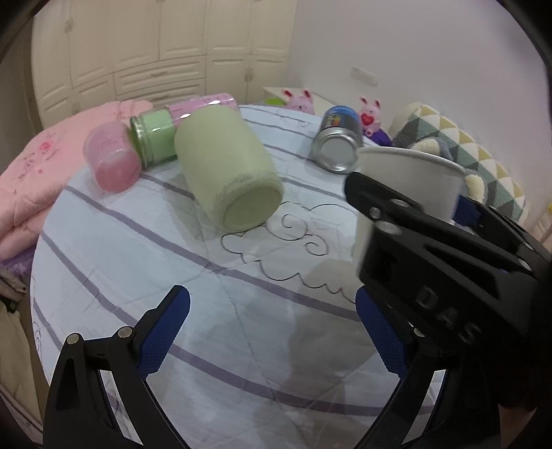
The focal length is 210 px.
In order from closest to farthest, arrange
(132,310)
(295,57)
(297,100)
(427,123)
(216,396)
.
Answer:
1. (216,396)
2. (132,310)
3. (297,100)
4. (427,123)
5. (295,57)

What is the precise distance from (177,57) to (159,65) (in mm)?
153

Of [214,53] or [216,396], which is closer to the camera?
[216,396]

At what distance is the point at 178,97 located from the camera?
1.426 m

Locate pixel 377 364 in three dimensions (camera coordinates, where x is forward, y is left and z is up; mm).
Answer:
(111, -73, -94)

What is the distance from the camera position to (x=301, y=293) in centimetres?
14.4

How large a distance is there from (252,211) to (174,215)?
0.074 meters

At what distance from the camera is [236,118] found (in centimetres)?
17.3

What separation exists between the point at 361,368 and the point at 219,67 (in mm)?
1997

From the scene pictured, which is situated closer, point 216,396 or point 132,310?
point 216,396

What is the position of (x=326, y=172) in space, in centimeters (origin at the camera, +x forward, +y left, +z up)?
(25.0, -6.7, 6.8)

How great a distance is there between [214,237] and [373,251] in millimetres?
134

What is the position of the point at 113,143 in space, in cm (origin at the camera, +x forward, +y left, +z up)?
(15.9, 16.0, 8.5)

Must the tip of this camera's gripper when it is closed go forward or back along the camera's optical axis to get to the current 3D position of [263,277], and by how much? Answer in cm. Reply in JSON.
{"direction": "forward", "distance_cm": 1.9}

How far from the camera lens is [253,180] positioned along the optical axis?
0.450ft

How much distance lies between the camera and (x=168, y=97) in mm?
1377

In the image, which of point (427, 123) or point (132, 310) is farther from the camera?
point (427, 123)

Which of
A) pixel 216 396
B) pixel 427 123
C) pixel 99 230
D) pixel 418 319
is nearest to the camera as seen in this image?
pixel 418 319

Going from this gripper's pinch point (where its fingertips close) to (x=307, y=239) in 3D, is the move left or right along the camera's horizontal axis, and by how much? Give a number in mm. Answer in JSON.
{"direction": "right", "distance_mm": 31}

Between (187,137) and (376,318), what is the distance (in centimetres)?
18.6

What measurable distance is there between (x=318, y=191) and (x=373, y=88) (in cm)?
126.9

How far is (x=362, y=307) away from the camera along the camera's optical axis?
0.100 metres

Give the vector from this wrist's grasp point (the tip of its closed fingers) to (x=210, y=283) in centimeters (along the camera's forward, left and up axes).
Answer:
(1.0, 4.2, -0.4)

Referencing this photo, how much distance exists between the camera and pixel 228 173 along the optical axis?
0.138 meters

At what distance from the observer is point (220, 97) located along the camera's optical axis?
0.225 metres

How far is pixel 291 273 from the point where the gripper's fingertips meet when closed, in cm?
2.8

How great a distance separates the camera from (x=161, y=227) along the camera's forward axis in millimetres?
165
